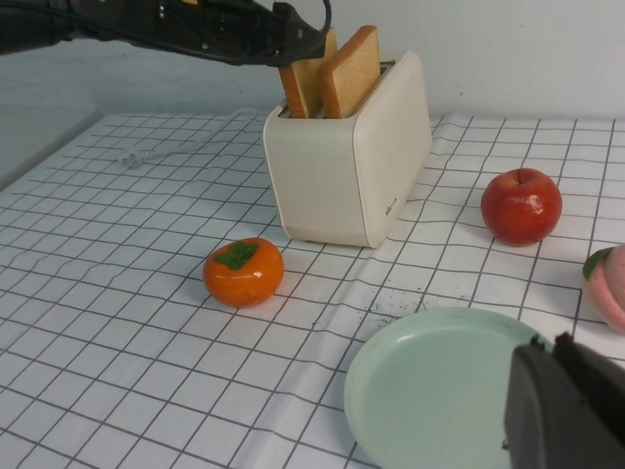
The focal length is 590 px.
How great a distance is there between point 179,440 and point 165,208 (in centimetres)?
42.0

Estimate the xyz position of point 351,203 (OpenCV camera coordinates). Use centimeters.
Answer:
(4.1, -3.3, 62.6)

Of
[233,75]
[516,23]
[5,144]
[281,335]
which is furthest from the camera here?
[5,144]

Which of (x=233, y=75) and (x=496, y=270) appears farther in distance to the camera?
(x=233, y=75)

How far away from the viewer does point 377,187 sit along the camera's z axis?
625 millimetres

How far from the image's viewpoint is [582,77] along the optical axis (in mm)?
798

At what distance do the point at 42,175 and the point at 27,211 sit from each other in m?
0.12

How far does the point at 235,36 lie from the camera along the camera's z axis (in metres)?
0.52

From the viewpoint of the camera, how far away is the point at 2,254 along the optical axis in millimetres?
861

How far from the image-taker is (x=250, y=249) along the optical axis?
63.4 centimetres

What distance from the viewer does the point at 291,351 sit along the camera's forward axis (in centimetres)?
58.0

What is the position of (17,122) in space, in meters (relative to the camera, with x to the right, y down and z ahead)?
(-0.642, -0.243, 1.302)

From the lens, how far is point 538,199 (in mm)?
593

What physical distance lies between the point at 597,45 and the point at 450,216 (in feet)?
1.01

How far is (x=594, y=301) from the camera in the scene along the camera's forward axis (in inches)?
19.82

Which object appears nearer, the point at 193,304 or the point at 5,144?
the point at 193,304

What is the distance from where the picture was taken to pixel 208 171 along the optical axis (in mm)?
932

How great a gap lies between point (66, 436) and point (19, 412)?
0.07 m

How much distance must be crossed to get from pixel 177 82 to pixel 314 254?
0.59m

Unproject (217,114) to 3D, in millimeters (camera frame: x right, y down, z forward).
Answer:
(-180, -228, 1128)

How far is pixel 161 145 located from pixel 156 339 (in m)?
0.51

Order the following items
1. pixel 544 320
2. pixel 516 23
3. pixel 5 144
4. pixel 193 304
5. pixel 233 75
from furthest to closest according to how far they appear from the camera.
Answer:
1. pixel 5 144
2. pixel 233 75
3. pixel 516 23
4. pixel 193 304
5. pixel 544 320
